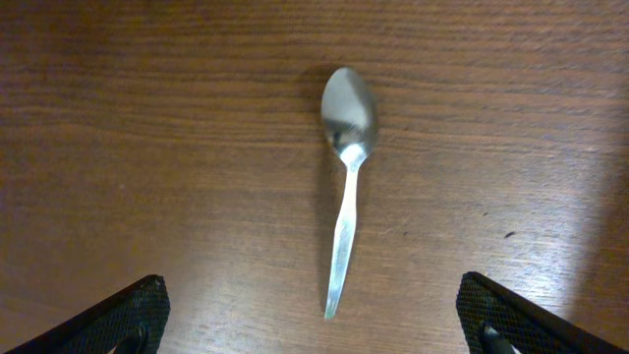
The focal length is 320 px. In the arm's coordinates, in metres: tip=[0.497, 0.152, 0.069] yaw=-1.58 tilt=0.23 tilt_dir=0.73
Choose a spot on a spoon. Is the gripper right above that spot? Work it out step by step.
Spoon: pixel (348, 102)
Where the gripper would land: (336, 203)
Gap right in the image ~ 0.006 m
Gap up in the image ~ 0.051 m
Image right, in the arm's axes = (cos(yaw), sin(yaw)) = (cos(-1.58), sin(-1.58)) = (-0.009, -1.000)
Image up, in the arm's axes = (-sin(yaw), cos(yaw)) = (1.000, -0.009)
Move = gap right * image right + gap up * image up = 0.006 * (-0.009, -1.000) + 0.051 * (1.000, -0.009) = (0.051, -0.006) m
Target = tip + move = (0.497, 0.152) + (0.051, -0.006) = (0.548, 0.146) m
Length of the move = sqrt(0.051**2 + (-0.006)**2) = 0.051 m
Lined up (within 0.02 m)? 0.051 >= 0.02, so no
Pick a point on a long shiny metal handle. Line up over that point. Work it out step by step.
Long shiny metal handle: pixel (346, 221)
Where the gripper would land: (336, 203)
Gap right in the image ~ 0.006 m
Gap up in the image ~ -0.006 m
Image right, in the arm's axes = (cos(yaw), sin(yaw)) = (cos(-1.58), sin(-1.58)) = (-0.009, -1.000)
Image up, in the arm's axes = (-sin(yaw), cos(yaw)) = (1.000, -0.009)
Move = gap right * image right + gap up * image up = 0.006 * (-0.009, -1.000) + (-0.006) * (1.000, -0.009) = (-0.006, -0.006) m
Target = tip + move = (0.497, 0.152) + (-0.006, -0.006) = (0.491, 0.146) m
Length of the move = sqrt((-0.006)**2 + (-0.006)**2) = 0.008 m
Lined up already (within 0.02 m)? 0.008 < 0.02, so yes
